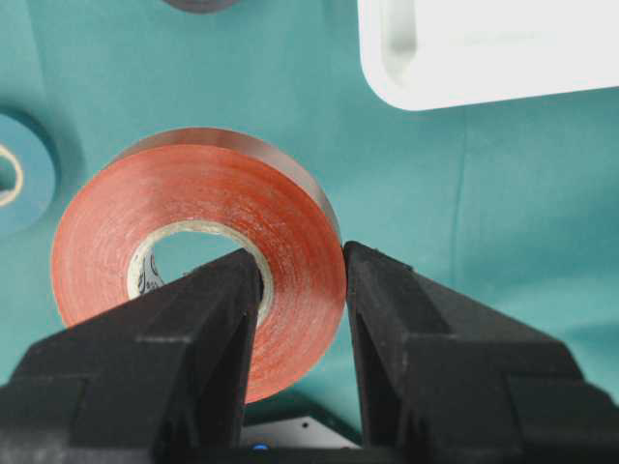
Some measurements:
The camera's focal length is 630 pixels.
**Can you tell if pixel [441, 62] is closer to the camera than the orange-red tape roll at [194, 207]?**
nope

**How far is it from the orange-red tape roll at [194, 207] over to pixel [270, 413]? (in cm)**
~33.1 cm

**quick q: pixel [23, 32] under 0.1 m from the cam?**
nope

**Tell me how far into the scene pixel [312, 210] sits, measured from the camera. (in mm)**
~140 mm

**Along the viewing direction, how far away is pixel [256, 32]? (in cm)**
~35.4 cm

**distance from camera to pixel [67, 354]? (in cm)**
~8.5 cm

